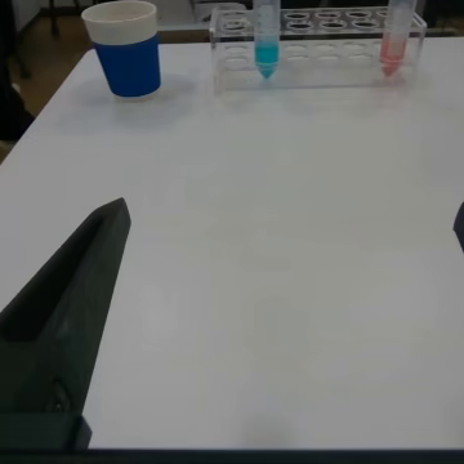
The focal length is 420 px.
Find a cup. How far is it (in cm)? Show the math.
Position in the image: (130, 79)
Opposite edges: (96, 52), (157, 49)
Size in pixels = sqrt((157 - 96)^2 + (52 - 49)^2) = 61 px
True size: about 6.4 cm
Depth = focal length * true size / size in pixels = 420 * 6.4 / 61 = 44.1 cm
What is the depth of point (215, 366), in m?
0.243
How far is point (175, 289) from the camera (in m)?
0.284
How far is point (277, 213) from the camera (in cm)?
33.8
